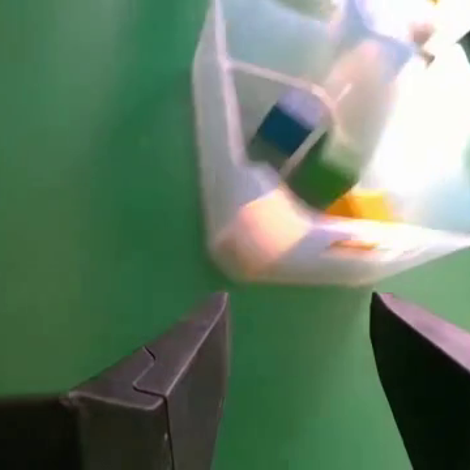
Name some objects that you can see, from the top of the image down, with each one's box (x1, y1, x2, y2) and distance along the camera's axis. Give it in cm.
1. blue block: [257, 89, 328, 158], 29.1 cm
2. green block: [287, 136, 362, 210], 27.0 cm
3. green block: [247, 137, 290, 171], 28.8 cm
4. orange block: [221, 187, 311, 275], 19.7 cm
5. orange block: [325, 189, 397, 222], 25.8 cm

